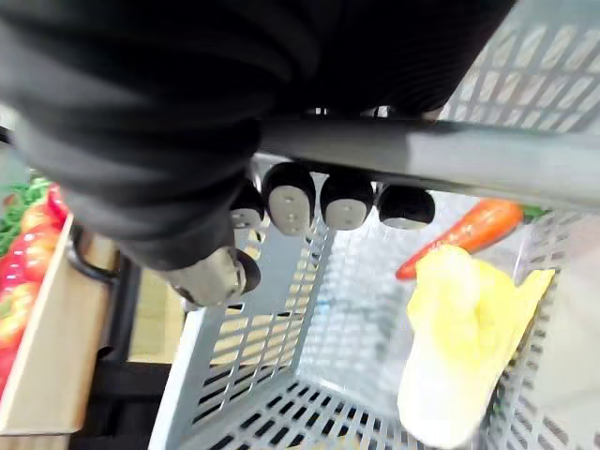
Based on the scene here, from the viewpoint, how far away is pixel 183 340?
0.18 m

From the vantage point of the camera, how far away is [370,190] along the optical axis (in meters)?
0.09

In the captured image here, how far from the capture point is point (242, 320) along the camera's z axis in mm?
230

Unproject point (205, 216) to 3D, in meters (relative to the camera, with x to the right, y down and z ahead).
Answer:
(-0.019, -0.004, 0.062)

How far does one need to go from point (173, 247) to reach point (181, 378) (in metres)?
0.15

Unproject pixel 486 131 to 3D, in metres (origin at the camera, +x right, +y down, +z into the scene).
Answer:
(0.046, -0.025, 0.067)

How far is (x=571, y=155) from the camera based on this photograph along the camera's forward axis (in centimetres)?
6.0

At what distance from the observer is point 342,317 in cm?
33.1

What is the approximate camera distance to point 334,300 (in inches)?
13.26

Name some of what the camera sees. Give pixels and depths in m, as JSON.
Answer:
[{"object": "handle", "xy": [470, 161], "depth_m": 0.069}]

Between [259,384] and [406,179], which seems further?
[259,384]

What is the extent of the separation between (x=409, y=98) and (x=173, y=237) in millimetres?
68

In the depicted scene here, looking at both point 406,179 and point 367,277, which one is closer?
point 406,179

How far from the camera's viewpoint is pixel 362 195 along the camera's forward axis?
0.09 meters

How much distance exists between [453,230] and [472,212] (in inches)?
0.89

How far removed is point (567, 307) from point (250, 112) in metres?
0.24

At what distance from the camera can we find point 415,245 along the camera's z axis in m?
0.31

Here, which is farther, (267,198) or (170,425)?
(170,425)
